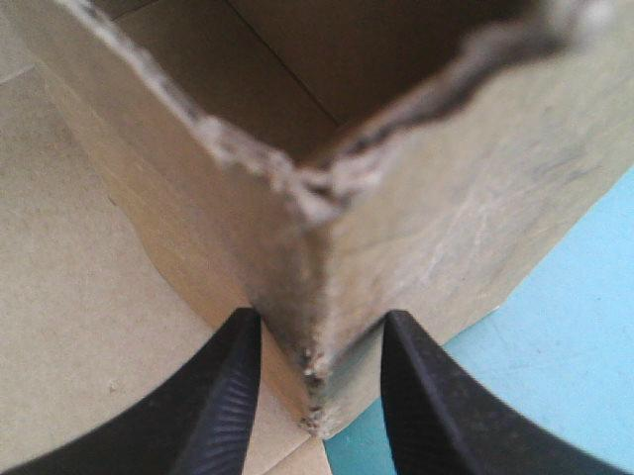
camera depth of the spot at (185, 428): 2.7 inches
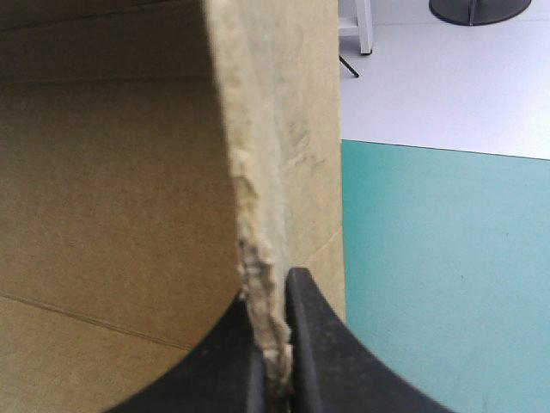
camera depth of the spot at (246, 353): 3.0 inches
